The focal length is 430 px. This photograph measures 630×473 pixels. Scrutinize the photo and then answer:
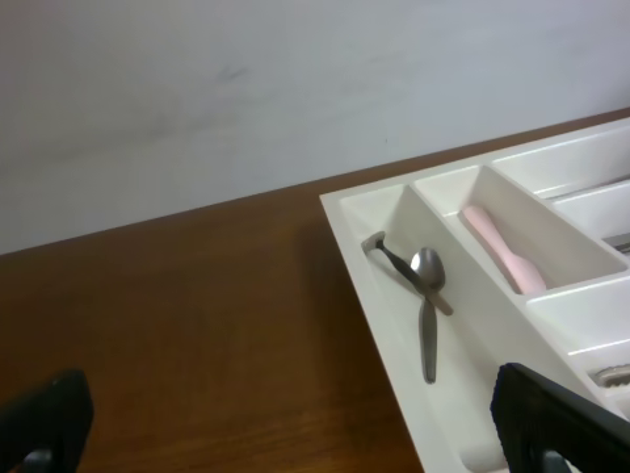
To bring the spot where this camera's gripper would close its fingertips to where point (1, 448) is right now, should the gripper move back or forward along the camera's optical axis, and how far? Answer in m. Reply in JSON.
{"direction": "back", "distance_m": 0.030}

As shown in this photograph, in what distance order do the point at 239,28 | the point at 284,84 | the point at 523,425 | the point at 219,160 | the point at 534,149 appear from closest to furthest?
the point at 523,425
the point at 534,149
the point at 239,28
the point at 284,84
the point at 219,160

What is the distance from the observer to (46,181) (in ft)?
1.928

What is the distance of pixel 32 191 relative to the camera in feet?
1.940

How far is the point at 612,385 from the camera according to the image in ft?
0.860

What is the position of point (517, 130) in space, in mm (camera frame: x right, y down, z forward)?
(292, -153, 627)

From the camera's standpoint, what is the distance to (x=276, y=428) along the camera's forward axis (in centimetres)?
28.5

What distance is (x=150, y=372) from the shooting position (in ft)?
1.159

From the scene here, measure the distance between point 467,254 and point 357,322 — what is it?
0.339ft

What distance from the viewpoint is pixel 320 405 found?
294mm

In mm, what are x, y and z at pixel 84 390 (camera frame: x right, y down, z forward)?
(-51, 34, 92)

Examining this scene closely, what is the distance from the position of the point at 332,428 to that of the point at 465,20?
0.514m

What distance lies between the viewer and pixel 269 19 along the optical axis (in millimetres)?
524

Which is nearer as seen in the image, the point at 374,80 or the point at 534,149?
the point at 534,149

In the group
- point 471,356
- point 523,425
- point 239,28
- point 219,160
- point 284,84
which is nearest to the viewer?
point 523,425

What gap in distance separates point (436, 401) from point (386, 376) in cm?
3.8

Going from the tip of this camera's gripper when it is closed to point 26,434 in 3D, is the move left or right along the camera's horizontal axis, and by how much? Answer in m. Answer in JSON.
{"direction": "left", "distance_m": 0.045}

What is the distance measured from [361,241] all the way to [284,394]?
0.639ft

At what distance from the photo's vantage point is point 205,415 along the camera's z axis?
0.304 m

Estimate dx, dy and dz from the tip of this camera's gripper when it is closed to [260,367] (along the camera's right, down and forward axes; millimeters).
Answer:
(-38, 69, 240)

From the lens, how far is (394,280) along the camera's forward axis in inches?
15.44

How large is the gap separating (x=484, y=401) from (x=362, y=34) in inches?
17.84

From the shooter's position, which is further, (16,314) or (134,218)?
(134,218)

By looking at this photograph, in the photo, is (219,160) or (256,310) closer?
(256,310)

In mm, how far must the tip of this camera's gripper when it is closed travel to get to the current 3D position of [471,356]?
244

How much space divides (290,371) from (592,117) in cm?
57.5

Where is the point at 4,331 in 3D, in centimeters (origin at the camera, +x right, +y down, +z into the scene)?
(-34.2, 10.5, 44.9)
